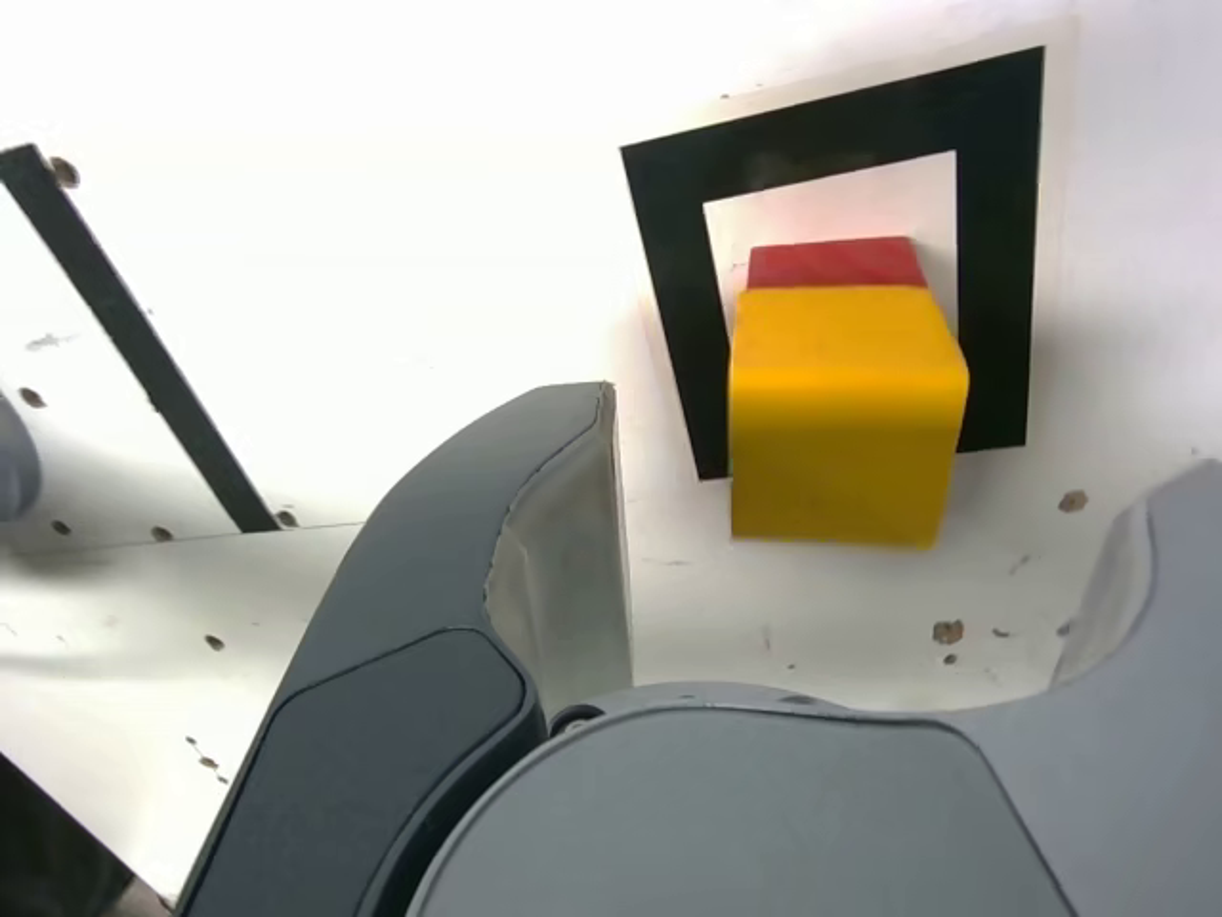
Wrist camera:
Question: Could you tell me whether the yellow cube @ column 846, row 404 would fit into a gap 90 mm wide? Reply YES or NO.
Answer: YES

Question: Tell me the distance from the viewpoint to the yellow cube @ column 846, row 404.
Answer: Depth: 128 mm.

